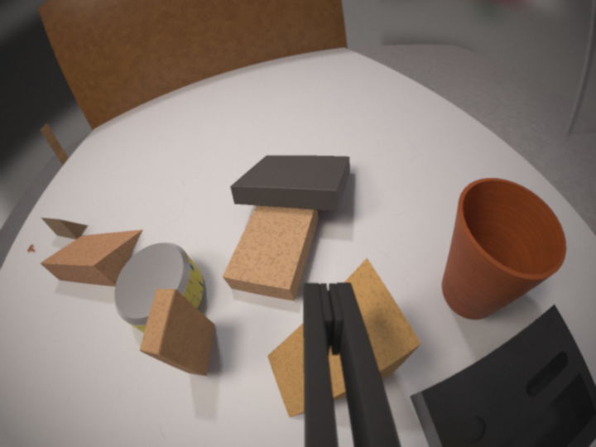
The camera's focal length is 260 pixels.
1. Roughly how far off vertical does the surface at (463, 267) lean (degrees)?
approximately 8°
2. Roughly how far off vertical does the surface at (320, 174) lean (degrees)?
approximately 75°
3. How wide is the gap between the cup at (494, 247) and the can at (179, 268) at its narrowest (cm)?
approximately 19.4 centimetres
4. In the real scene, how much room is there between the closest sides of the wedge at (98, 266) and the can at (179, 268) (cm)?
approximately 3.6 centimetres
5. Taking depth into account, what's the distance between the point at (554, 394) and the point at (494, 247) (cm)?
approximately 12.4 centimetres
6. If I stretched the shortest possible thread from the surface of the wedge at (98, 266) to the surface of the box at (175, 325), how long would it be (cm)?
approximately 12.5 centimetres
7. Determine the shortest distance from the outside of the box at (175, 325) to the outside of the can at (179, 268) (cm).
approximately 0.6 centimetres
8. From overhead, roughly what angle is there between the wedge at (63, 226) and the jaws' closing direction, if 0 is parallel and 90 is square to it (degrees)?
approximately 11°
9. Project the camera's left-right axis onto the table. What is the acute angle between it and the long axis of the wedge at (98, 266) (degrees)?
approximately 3°
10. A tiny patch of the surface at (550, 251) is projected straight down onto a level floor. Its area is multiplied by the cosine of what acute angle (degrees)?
approximately 81°
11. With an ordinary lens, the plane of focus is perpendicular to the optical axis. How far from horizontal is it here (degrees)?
approximately 43°
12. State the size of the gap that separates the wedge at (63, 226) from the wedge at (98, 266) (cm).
approximately 0.4 centimetres
